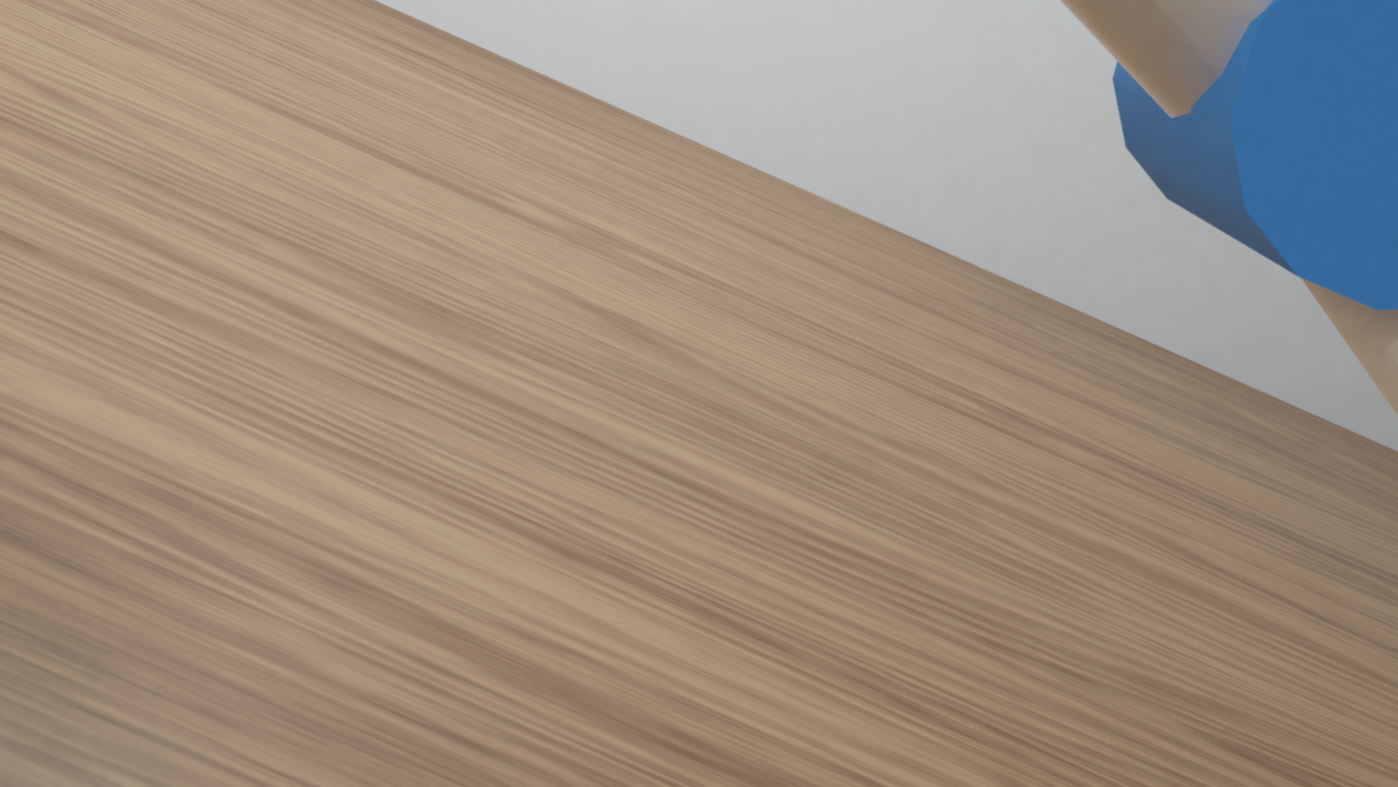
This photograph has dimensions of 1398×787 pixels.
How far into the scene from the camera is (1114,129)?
6.586 feet

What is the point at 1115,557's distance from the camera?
3.304ft

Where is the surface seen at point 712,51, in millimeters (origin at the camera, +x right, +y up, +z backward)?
(21, 543, -2050)

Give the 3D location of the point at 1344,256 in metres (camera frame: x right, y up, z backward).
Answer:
(0.102, 0.022, -0.204)

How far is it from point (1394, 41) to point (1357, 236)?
0.03m

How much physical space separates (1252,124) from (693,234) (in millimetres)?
1270

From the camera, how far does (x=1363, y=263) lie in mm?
204

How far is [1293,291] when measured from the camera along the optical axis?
2044 millimetres

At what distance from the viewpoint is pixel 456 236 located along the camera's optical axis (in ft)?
3.55

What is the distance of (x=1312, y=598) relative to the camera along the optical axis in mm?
1123

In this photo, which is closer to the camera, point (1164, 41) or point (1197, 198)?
point (1164, 41)

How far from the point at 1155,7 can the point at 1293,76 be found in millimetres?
23

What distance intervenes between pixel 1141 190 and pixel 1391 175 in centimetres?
194.3

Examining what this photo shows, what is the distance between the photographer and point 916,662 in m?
0.70

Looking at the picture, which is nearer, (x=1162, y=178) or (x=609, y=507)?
(x=1162, y=178)

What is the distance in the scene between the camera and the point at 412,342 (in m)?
0.83

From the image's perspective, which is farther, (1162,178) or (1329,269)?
(1162,178)

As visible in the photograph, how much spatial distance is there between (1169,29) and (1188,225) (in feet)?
6.47

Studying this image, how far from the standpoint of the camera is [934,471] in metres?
1.02

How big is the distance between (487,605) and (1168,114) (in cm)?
42.1

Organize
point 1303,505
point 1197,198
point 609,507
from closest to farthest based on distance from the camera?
point 1197,198 < point 609,507 < point 1303,505

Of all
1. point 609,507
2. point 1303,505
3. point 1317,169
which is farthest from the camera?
point 1303,505

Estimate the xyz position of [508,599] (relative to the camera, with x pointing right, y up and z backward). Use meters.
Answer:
(-0.087, -0.095, -0.593)
